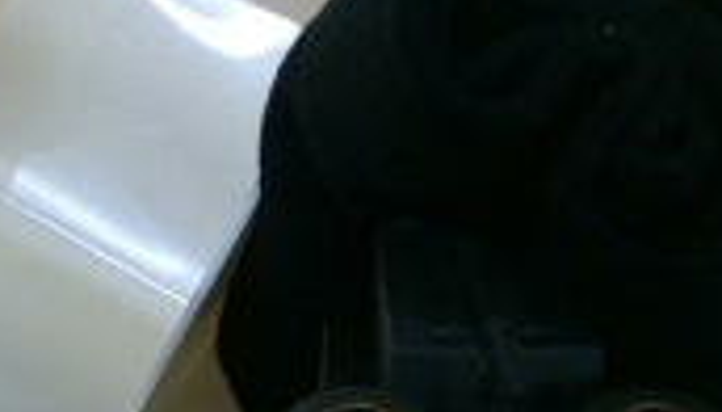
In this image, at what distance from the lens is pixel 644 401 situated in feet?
0.241

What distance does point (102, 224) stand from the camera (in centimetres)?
15.5

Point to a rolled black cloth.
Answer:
[619,86]

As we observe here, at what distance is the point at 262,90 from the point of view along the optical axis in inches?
6.06

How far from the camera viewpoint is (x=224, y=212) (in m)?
0.154

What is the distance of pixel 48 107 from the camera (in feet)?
0.508

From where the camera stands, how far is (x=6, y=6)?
15.4 cm

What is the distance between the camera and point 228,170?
154 millimetres
